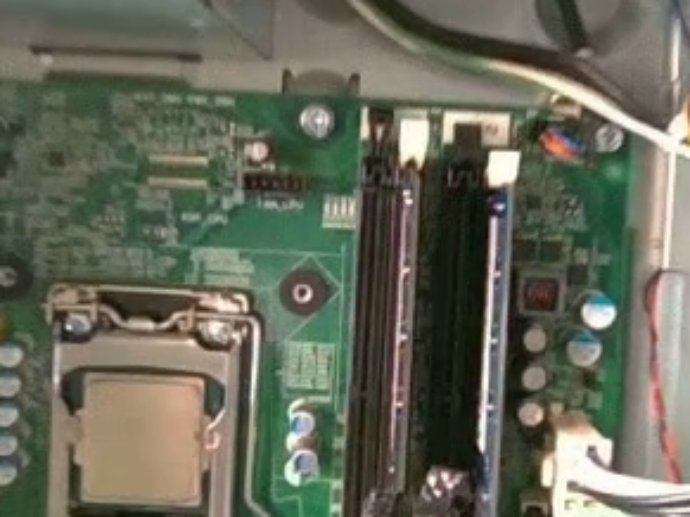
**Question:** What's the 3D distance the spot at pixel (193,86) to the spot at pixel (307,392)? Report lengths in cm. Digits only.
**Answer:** 8.3

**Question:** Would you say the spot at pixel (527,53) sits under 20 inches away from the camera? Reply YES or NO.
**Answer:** YES

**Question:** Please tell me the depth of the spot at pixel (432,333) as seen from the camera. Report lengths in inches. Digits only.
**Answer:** 9.1

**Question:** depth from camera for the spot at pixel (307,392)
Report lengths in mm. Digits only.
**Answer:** 242

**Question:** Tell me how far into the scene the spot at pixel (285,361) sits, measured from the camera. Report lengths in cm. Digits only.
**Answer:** 24.2

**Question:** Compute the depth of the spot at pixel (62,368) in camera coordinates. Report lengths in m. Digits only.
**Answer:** 0.236

